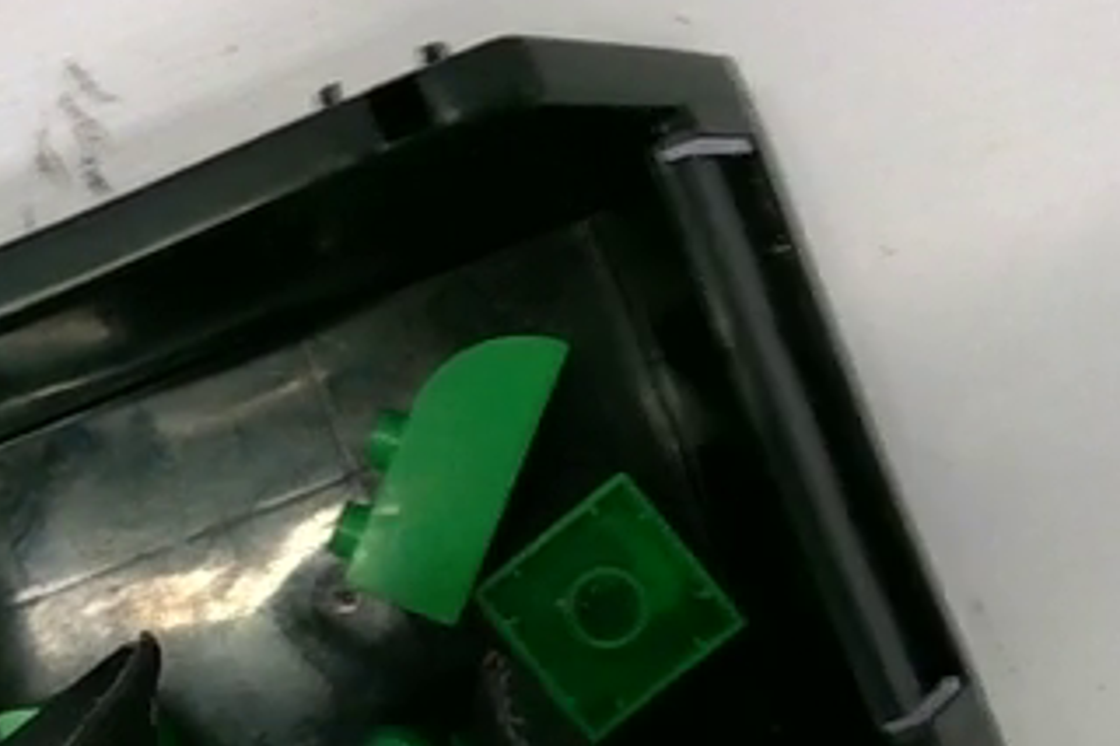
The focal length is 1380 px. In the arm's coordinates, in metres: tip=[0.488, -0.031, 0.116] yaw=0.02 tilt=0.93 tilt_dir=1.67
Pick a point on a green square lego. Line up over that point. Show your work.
Green square lego: pixel (607, 607)
Spot straight below the gripper: (395, 631)
Gap right in the image ≈ 0.036 m
Gap up in the image ≈ 0.005 m
Image right, in the arm's axes = (cos(yaw), sin(yaw)) = (cos(0.02), sin(0.02)) = (1.000, 0.020)
Image up, in the arm's axes = (-sin(yaw), cos(yaw)) = (-0.020, 1.000)
Move = gap right * image right + gap up * image up = 0.036 * (1.000, 0.020) + 0.005 * (-0.020, 1.000) = (0.036, 0.006) m
New position = tip + move = (0.488, -0.031) + (0.036, 0.006) = (0.524, -0.025) m
Length of the move = sqrt(0.036^2 + 0.006^2) = 0.036 m
Lined up before the move (within 0.02 m)? 0.036 >= 0.02, so no
